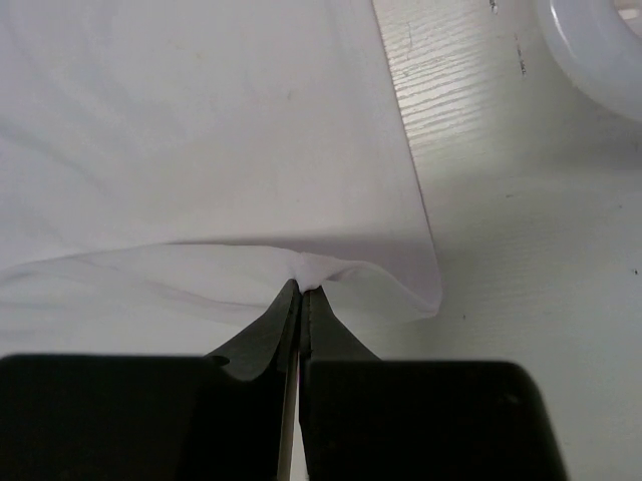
> Tell me the distance between the camera and the spot at pixel [51, 52]. Use mm. Tell me briefly.
Close to 247 millimeters.
> Tell me the distance between the camera and the spot at pixel [1, 111]. Use mm. Tell me briefly.
Close to 269 millimeters.
> Tell me the distance between the camera and the spot at pixel [339, 257]. Use mm. Tell me briefly.
Close to 226 millimeters.
